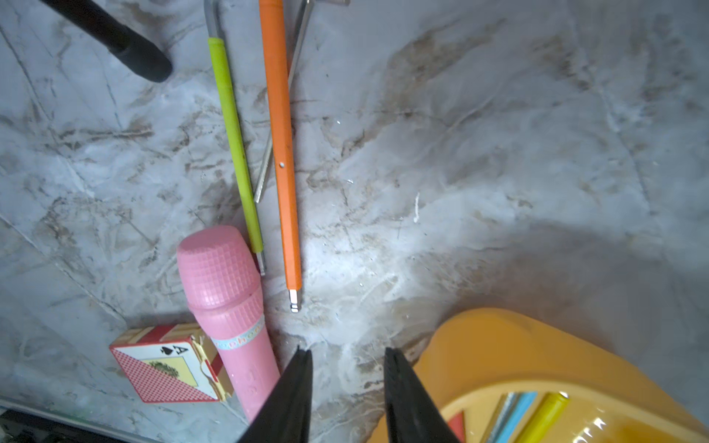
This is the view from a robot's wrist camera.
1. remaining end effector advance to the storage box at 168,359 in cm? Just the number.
7.3
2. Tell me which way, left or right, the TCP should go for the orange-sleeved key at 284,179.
left
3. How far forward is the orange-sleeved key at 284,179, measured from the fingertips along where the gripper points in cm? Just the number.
8.0
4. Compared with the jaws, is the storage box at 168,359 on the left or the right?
left
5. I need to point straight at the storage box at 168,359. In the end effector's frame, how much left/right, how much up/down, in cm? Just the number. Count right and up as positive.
[-15.2, -10.1]
